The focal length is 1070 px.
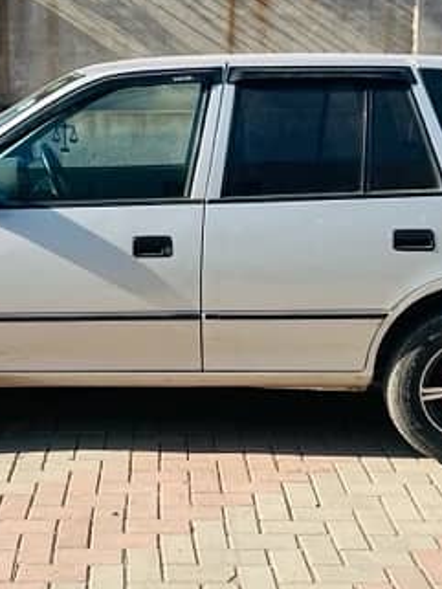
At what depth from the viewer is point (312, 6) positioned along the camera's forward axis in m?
9.98

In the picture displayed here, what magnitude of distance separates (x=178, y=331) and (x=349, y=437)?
110cm

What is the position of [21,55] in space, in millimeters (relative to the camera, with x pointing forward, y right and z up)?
(9821, -1864, 2226)

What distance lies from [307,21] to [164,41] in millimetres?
1346

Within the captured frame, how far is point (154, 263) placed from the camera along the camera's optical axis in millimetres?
4673

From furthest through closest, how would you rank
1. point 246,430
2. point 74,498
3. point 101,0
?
1. point 101,0
2. point 246,430
3. point 74,498

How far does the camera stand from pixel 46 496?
14.5 ft

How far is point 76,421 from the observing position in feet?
17.6

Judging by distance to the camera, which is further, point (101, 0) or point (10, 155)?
point (101, 0)

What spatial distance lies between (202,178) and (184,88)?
0.44 meters

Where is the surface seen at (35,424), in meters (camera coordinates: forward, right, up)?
(5.31, -0.93, -0.65)

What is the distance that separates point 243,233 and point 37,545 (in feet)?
5.29

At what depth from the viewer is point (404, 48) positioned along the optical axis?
10.2 metres

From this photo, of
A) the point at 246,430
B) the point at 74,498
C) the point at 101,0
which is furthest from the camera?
the point at 101,0

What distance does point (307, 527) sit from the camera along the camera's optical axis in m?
4.21

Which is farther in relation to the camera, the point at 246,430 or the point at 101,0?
the point at 101,0

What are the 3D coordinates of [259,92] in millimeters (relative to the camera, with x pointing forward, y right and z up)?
(4855, 172, 915)

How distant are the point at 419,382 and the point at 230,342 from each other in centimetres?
86

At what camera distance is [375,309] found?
15.7 ft

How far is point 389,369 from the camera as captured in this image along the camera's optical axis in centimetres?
490

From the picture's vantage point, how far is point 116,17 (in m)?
9.80

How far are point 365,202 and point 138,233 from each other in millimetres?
1017
